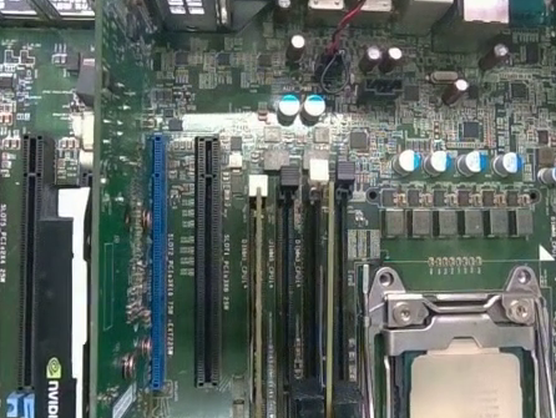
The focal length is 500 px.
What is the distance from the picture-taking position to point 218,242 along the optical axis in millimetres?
183

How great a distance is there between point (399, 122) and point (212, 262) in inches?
3.56

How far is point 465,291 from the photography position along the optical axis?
0.628 ft

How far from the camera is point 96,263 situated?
11.5cm

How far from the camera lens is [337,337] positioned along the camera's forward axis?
7.26 inches

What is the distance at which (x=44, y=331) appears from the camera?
114 millimetres

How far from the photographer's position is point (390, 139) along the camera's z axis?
19.3 centimetres

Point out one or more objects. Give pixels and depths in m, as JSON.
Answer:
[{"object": "thin pale strip", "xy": [329, 316], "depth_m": 0.164}, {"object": "socket", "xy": [463, 379], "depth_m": 0.182}, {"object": "black graphics card", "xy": [51, 379], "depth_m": 0.114}]

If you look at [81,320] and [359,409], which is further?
[359,409]

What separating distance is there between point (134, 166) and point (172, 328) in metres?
0.07

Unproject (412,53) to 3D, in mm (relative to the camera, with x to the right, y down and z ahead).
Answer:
(54, -62, 196)

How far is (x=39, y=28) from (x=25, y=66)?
0.052ft

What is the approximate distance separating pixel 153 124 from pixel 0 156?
0.06m

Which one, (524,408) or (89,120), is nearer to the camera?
(89,120)

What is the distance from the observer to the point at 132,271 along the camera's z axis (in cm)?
14.6

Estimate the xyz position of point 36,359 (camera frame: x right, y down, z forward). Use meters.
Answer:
(-0.055, 0.035, 0.114)

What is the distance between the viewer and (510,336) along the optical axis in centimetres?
18.5

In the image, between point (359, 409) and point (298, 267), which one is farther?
point (298, 267)
